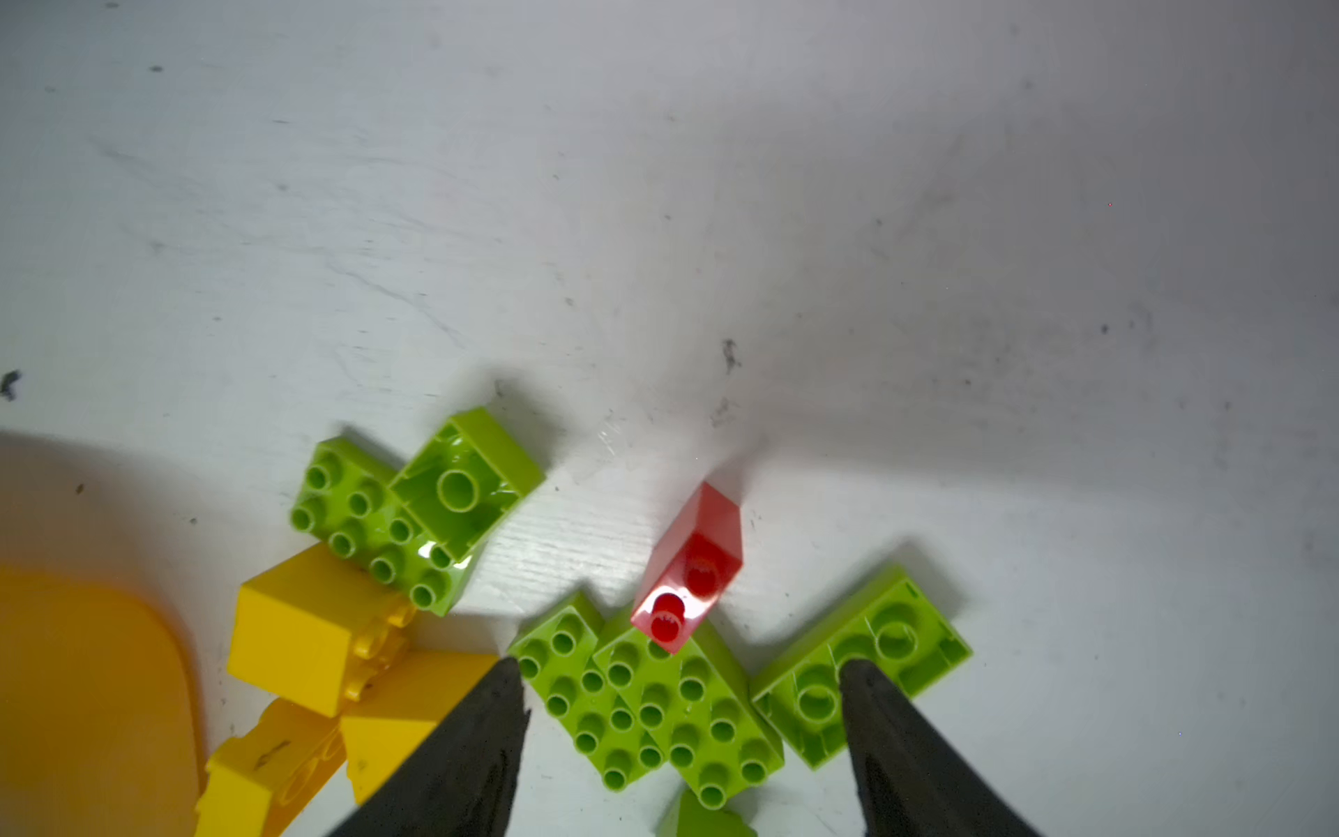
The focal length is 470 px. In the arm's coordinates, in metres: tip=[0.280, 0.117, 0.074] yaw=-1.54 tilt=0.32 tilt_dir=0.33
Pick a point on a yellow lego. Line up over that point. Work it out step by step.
Yellow lego: at (318, 632)
Where the gripper would land: (683, 604)
Error right in the image ≈ -0.117 m
Error up in the image ≈ -0.022 m
Image right, in the arm's axes = (cos(yaw), sin(yaw)) = (cos(-1.54), sin(-1.54)) = (0.031, -1.000)
Image up, in the arm's axes = (-sin(yaw), cos(yaw)) = (1.000, 0.031)
Move = error right × image right + error up × image up = -0.117 × (0.031, -1.000) + (-0.022) × (1.000, 0.031) = (-0.026, 0.116) m
New position = tip + move = (0.280, 0.117) + (-0.026, 0.116) = (0.254, 0.233) m
Length of the move = √((-0.026)² + 0.116²) = 0.119 m
Already lined up (within 0.02 m)? 0.119 ≥ 0.02, so no
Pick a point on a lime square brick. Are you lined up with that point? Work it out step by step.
Lime square brick: at (471, 472)
Where the gripper would land: (683, 604)
Error right in the image ≈ -0.067 m
Error up in the image ≈ 0.026 m
Image right, in the arm's axes = (cos(yaw), sin(yaw)) = (cos(-1.54), sin(-1.54)) = (0.031, -1.000)
Image up, in the arm's axes = (-sin(yaw), cos(yaw)) = (1.000, 0.031)
Move = error right × image right + error up × image up = -0.067 × (0.031, -1.000) + 0.026 × (1.000, 0.031) = (0.024, 0.068) m
New position = tip + move = (0.280, 0.117) + (0.024, 0.068) = (0.304, 0.185) m
Length of the move = √(0.024² + 0.068²) = 0.072 m
Lined up (within 0.02 m)? 0.072 ≥ 0.02, so no
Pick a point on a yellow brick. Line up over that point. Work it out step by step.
Yellow brick: at (272, 768)
Where the gripper would land: (683, 604)
Error right in the image ≈ -0.126 m
Error up in the image ≈ -0.059 m
Image right, in the arm's axes = (cos(yaw), sin(yaw)) = (cos(-1.54), sin(-1.54)) = (0.031, -1.000)
Image up, in the arm's axes = (-sin(yaw), cos(yaw)) = (1.000, 0.031)
Move = error right × image right + error up × image up = -0.126 × (0.031, -1.000) + (-0.059) × (1.000, 0.031) = (-0.063, 0.124) m
New position = tip + move = (0.280, 0.117) + (-0.063, 0.124) = (0.217, 0.241) m
Length of the move = √((-0.063)² + 0.124²) = 0.139 m
Already lined up (within 0.02 m)? 0.139 ≥ 0.02, so no
